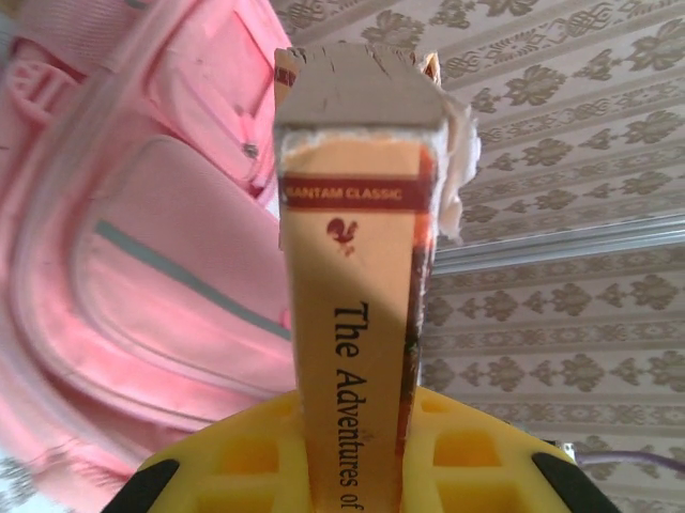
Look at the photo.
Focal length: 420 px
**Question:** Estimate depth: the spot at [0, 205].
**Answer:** approximately 0.22 m

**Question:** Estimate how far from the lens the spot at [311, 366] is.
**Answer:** approximately 0.06 m

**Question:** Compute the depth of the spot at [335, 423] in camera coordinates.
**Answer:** approximately 0.07 m

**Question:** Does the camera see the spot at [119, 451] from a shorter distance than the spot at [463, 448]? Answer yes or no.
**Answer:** no

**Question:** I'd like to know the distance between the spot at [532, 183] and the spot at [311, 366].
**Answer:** approximately 0.73 m

